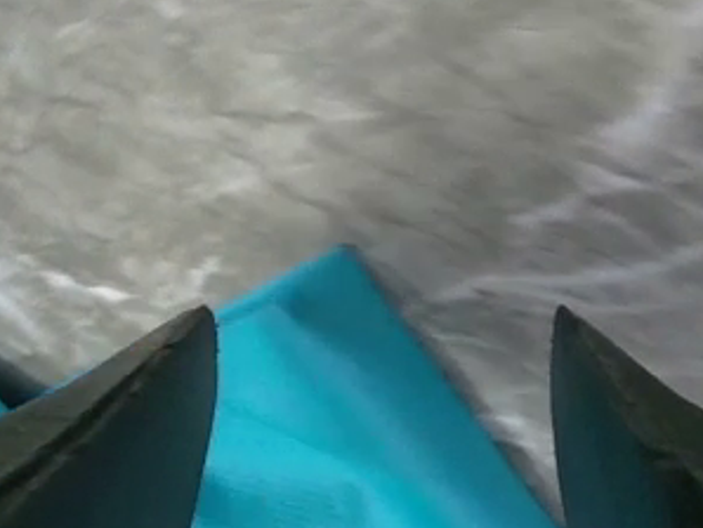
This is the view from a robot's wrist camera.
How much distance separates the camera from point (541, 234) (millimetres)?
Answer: Approx. 156 millimetres.
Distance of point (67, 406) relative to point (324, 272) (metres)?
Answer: Approx. 0.073 metres.
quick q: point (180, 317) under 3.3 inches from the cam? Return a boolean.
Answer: False
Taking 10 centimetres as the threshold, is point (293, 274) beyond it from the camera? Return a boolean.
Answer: True
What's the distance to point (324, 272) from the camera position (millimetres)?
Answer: Approx. 172 millimetres.
